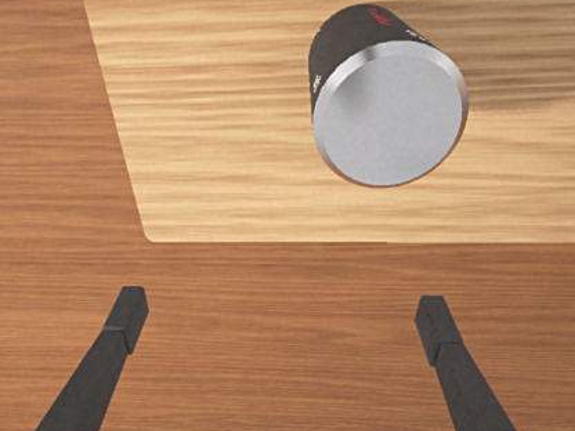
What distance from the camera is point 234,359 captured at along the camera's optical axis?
0.465 metres

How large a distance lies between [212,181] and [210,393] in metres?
0.299

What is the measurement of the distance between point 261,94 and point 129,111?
100mm

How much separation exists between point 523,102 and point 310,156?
0.494 feet

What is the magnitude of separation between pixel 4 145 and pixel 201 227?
0.170 m

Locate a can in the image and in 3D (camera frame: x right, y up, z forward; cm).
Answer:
[382,98], at (3.9, 4.8, 17.5)

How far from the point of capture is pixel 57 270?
397 millimetres

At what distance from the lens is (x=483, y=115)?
0.995 feet

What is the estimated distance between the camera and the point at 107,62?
0.941 feet

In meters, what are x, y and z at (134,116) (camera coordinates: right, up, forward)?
(-0.115, 0.074, 0.308)

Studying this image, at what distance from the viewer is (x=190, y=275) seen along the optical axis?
1.301ft

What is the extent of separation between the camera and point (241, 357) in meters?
0.462

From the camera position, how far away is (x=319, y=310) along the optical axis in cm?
41.7

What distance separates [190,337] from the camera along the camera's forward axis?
1.464ft

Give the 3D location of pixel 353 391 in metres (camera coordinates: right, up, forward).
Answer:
(0.077, -0.209, 0.490)
